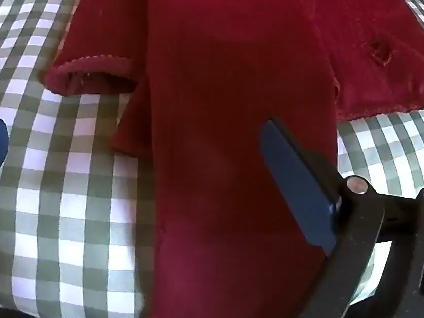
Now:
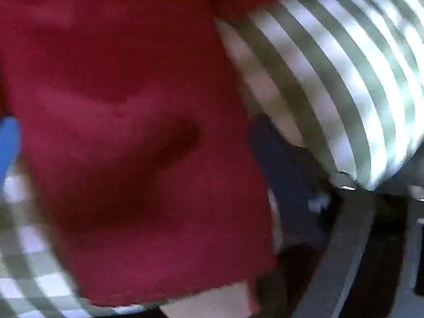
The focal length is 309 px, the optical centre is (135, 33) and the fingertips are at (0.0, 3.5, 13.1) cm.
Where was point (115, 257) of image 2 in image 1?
[189, 287]
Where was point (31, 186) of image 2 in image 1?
[141, 212]
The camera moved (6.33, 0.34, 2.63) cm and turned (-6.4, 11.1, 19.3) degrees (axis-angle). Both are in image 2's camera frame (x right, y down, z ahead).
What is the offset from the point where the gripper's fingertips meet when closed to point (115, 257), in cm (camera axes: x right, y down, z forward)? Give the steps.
Match in image 1: (189, 287)
Lens distortion: too large to triangulate
Estimated depth ≈ 12.1 cm
Right of the camera ≈ -1.0 cm
Down from the camera ≈ 10.9 cm
From the fingertips = (right, down, depth) - fingertips = (-1.0, 10.9, 12.1) - (0.0, 3.5, 13.1) = (-1.0, 7.4, -1.0) cm
Would closing now pinch that exact spot? no
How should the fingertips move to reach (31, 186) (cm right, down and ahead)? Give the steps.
Match in image 1: (141, 212)
Lens distortion: too large to triangulate
Estimated depth ≈ 15.7 cm
Right of the camera ≈ -6.1 cm
Down from the camera ≈ 8.9 cm
From the fingertips = (right, down, depth) - fingertips = (-6.1, 8.9, 15.7) - (0.0, 3.5, 13.1) = (-6.1, 5.4, 2.6) cm
Would closing now pinch that exact spot? no
